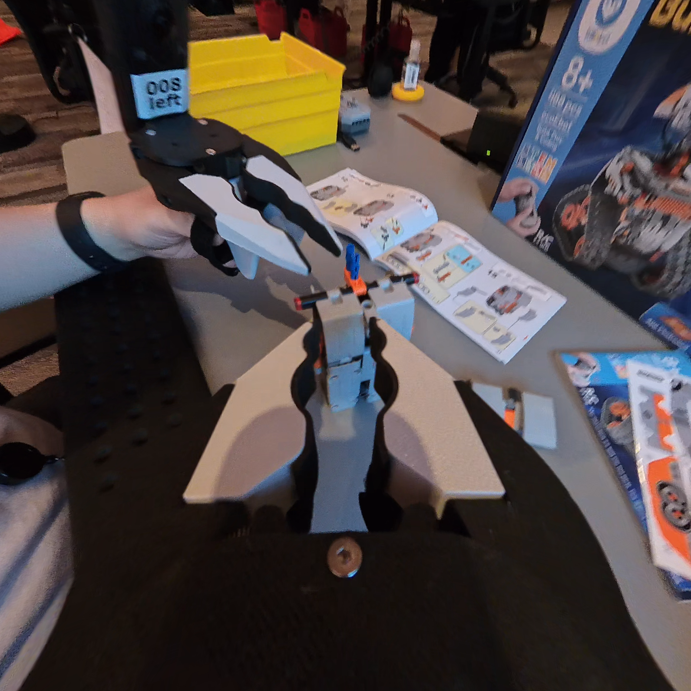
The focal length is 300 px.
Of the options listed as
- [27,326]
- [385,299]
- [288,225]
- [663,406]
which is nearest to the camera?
[385,299]

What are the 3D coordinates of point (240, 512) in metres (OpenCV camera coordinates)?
(-0.022, 0.035, 0.062)

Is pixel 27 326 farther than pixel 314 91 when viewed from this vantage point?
No

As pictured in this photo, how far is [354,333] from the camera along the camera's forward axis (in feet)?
0.558

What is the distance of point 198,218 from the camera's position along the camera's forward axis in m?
0.199

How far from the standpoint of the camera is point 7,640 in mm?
173

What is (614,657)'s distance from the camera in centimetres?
4.2

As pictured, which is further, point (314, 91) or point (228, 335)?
point (314, 91)

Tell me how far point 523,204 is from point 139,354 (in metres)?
0.454

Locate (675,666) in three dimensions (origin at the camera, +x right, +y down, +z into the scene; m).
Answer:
(0.191, 0.187, 0.168)

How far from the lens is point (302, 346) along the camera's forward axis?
4.46 inches

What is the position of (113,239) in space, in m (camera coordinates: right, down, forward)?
(-0.194, -0.088, 0.253)

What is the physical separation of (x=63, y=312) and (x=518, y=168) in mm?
511

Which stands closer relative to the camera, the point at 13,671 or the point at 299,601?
the point at 299,601

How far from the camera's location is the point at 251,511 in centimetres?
6.3

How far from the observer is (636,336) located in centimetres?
30.4

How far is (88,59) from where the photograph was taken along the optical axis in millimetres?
1082

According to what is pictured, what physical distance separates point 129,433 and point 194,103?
409 millimetres

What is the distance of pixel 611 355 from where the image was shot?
0.283m

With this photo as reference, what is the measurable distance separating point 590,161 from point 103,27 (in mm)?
396

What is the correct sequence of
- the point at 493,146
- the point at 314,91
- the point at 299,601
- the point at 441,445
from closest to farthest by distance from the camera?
the point at 299,601
the point at 441,445
the point at 314,91
the point at 493,146

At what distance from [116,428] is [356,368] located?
182 mm

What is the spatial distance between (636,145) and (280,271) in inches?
13.85
